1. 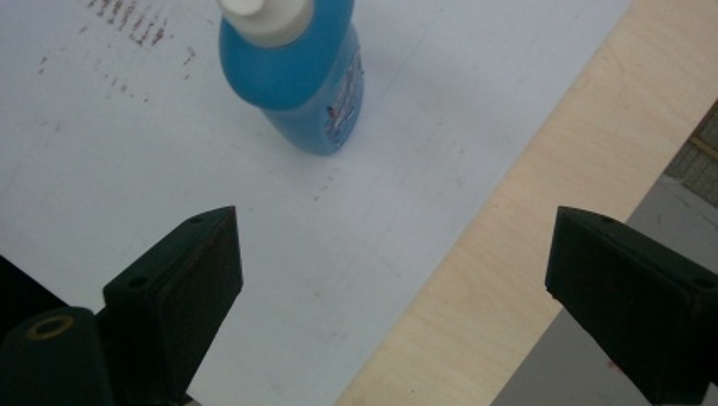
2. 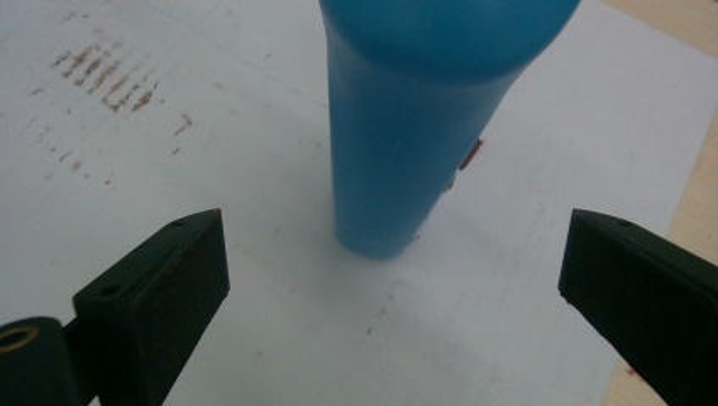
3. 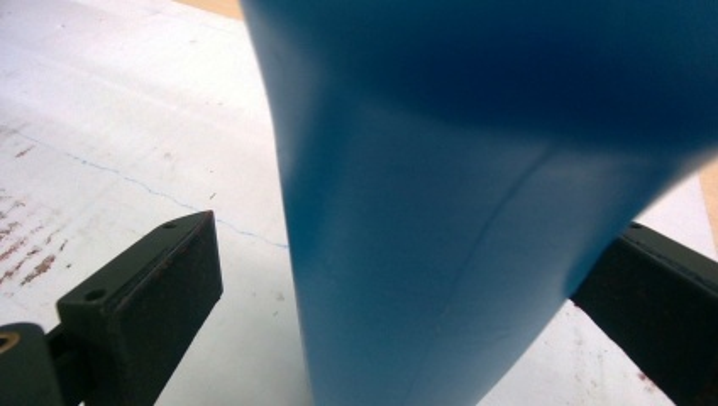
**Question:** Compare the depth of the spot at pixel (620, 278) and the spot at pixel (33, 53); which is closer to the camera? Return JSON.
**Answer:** {"answer": "spot at pixel (620, 278)"}

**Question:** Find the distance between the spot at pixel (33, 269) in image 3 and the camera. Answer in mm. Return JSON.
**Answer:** {"answer_mm": 175}

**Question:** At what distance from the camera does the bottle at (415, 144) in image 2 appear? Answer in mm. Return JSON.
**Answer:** {"answer_mm": 85}

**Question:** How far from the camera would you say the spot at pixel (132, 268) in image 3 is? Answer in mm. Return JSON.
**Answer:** {"answer_mm": 68}

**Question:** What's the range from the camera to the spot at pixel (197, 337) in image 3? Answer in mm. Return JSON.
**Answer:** {"answer_mm": 159}

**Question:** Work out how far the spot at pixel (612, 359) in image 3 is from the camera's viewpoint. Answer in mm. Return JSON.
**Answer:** {"answer_mm": 162}

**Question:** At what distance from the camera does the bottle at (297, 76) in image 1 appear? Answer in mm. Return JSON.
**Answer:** {"answer_mm": 150}

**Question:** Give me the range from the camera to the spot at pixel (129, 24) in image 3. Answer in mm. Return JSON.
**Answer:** {"answer_mm": 339}

